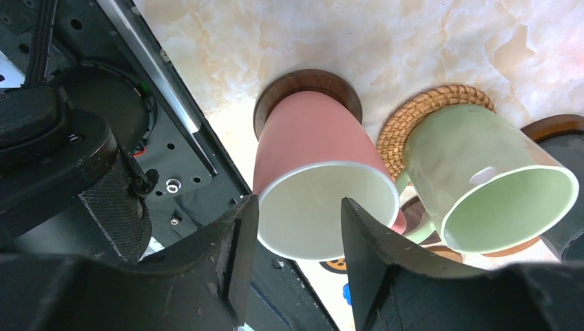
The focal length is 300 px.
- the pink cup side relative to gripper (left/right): right
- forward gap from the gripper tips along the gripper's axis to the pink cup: 5 cm
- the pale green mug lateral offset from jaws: 16 cm to the right
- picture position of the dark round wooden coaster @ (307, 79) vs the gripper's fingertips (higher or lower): higher
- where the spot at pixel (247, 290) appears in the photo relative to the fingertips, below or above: below
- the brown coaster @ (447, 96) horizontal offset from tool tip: 12 cm to the right
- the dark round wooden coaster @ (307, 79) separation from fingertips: 11 cm
